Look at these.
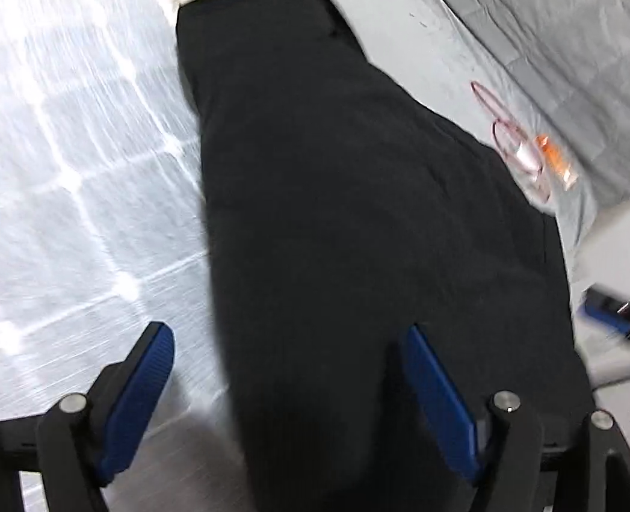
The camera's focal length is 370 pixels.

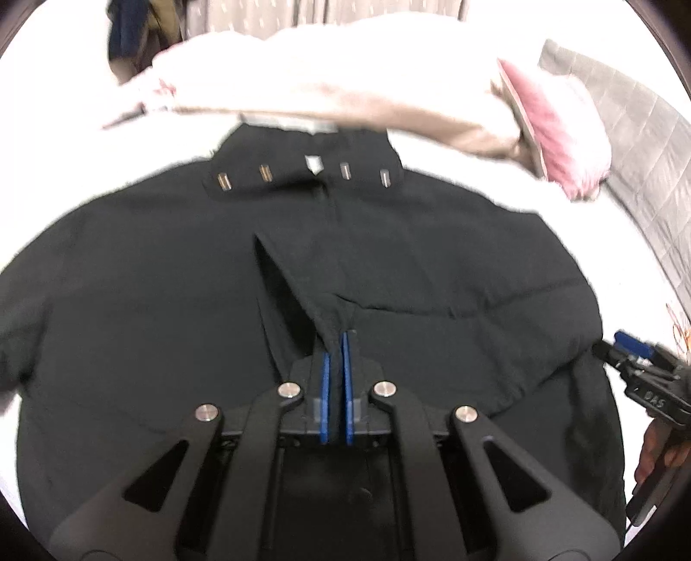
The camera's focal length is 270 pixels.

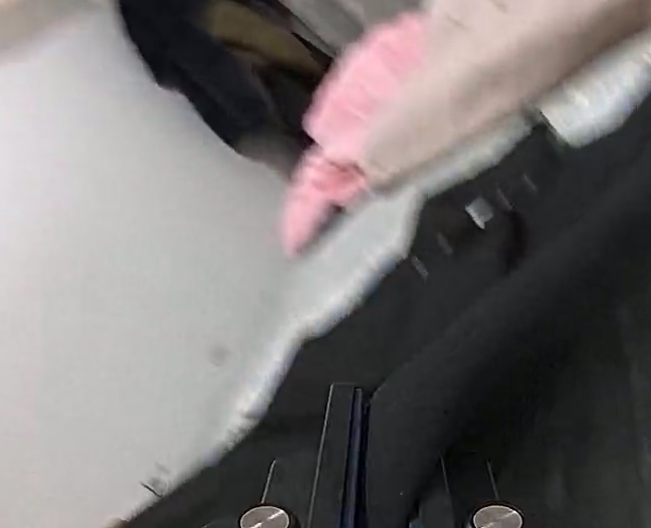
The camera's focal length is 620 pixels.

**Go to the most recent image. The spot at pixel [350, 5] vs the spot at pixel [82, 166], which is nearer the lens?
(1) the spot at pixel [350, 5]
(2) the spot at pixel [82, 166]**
(2)

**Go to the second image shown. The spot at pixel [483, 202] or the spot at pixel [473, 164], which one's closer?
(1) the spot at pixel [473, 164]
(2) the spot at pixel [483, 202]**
(2)

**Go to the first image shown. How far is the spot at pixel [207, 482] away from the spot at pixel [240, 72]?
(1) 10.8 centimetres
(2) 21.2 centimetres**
(2)

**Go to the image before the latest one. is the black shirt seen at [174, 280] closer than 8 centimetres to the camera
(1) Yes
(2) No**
(2)

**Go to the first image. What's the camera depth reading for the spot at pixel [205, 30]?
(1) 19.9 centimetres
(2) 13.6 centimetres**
(1)

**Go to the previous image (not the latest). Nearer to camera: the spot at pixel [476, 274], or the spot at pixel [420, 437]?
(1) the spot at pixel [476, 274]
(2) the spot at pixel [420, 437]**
(2)

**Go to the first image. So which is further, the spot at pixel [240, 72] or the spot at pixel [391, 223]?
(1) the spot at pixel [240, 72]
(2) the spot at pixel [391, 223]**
(1)

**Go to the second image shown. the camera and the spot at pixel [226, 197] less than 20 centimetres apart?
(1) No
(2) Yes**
(1)

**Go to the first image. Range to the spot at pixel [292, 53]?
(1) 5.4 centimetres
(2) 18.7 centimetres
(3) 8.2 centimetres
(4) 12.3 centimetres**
(2)

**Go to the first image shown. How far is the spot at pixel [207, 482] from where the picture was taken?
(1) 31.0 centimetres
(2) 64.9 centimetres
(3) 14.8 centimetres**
(3)

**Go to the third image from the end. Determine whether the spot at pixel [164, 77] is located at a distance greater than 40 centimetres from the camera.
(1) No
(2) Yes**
(1)

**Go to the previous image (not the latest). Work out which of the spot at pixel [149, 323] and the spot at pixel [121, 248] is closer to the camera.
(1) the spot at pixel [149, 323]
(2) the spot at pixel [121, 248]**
(1)

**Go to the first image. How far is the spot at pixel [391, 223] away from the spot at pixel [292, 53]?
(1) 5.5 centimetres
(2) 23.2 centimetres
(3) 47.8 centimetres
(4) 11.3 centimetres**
(4)

